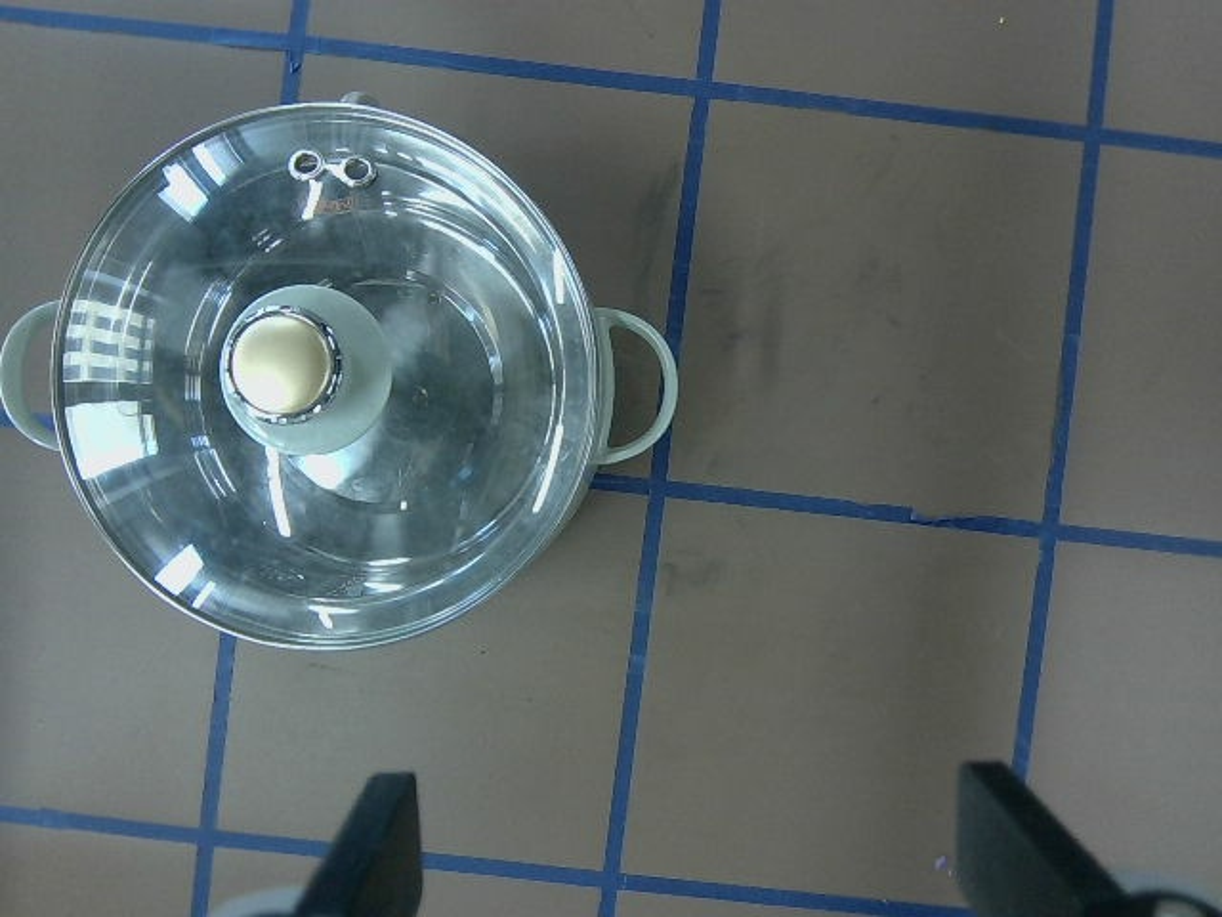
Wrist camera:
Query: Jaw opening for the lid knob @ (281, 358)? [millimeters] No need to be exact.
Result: 39
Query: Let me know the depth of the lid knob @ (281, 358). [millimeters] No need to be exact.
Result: 327
